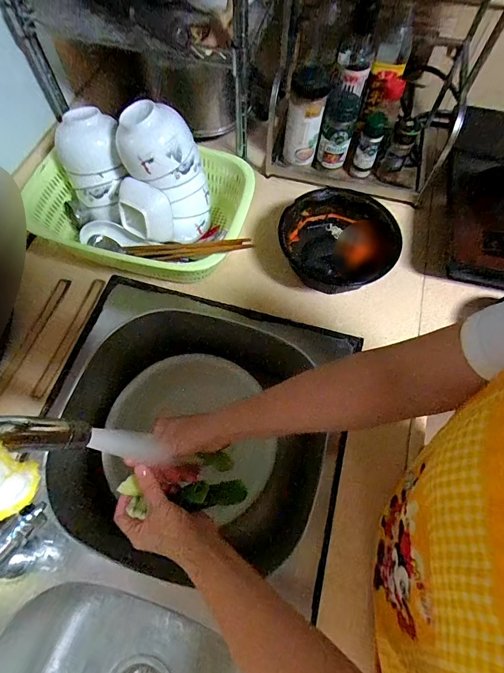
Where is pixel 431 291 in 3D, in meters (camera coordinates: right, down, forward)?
(0.304, -0.076, 0.603)

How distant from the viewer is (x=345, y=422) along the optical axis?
383 mm

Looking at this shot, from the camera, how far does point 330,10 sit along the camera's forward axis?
712 mm

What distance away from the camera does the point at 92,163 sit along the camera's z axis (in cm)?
56.7

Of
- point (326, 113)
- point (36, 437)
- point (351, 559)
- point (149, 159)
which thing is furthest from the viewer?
point (326, 113)

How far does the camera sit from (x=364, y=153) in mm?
662

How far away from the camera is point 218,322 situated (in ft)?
1.957

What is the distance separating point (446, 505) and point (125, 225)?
22.26 inches

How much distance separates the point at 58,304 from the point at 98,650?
543mm

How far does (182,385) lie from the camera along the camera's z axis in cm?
67.0

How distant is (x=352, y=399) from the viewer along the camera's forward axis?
0.372 m

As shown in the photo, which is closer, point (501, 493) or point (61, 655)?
point (501, 493)

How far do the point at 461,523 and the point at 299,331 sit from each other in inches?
15.42

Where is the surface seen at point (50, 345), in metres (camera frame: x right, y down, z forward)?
(-0.318, 0.014, 0.562)

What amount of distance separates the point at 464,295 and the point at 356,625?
1.654ft

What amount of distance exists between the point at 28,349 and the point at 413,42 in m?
0.894

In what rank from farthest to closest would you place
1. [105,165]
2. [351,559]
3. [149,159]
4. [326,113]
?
[326,113], [105,165], [149,159], [351,559]

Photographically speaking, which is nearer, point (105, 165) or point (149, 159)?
point (149, 159)

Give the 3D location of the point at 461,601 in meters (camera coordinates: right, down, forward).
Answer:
(0.110, 0.139, 0.190)

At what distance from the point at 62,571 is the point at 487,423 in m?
0.496

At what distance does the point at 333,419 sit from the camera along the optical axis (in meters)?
0.385

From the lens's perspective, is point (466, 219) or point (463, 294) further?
point (466, 219)

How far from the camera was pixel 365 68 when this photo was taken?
62.9cm
